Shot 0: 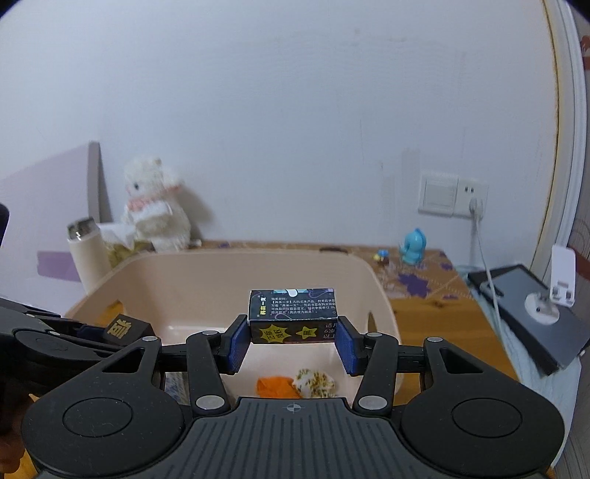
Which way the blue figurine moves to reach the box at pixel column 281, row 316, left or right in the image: left.
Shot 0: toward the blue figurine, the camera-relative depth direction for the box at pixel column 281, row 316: farther
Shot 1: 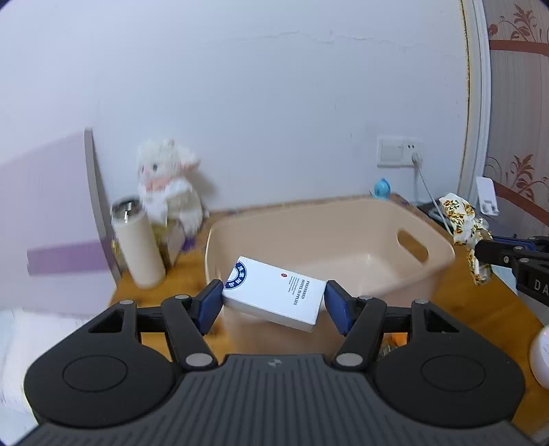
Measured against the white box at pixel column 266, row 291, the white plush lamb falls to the left in the image.
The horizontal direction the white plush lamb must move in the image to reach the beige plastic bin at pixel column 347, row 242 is right.
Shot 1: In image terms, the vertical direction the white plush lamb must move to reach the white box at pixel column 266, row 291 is down.
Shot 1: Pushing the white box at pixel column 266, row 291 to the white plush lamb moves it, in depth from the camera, farther
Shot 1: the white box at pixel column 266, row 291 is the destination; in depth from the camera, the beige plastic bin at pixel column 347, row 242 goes closer
